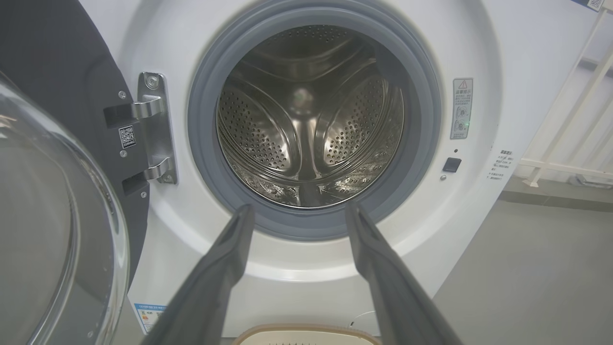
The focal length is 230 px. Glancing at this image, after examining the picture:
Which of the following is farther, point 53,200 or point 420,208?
point 420,208

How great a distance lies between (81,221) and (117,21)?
0.188 m

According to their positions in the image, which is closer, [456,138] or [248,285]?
[456,138]

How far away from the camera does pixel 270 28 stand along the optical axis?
0.802 ft

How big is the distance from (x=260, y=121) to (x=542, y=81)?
556mm

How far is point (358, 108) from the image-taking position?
62.5 cm

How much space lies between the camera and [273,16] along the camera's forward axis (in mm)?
240

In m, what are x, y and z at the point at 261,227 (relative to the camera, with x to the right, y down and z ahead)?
(-0.072, 0.068, 0.375)

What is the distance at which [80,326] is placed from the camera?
0.665 ft

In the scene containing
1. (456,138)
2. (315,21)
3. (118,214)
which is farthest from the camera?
(456,138)

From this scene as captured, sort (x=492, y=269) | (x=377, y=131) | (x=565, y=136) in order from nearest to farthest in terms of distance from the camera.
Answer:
1. (x=377, y=131)
2. (x=492, y=269)
3. (x=565, y=136)

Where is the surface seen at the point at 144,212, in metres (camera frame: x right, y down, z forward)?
(-0.193, 0.032, 0.277)

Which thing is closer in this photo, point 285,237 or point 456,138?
point 456,138

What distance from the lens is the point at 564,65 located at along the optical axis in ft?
0.884

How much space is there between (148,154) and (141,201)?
0.057 metres

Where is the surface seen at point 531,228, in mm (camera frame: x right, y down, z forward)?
(1125, 216, 1130)

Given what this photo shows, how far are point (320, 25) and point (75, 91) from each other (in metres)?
0.232

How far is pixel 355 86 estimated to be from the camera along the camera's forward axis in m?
0.594

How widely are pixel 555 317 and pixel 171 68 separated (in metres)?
1.167

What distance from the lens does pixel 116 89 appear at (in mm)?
207

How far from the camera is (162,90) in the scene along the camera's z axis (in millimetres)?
261

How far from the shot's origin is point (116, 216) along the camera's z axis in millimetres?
147

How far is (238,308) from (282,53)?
55.9 centimetres
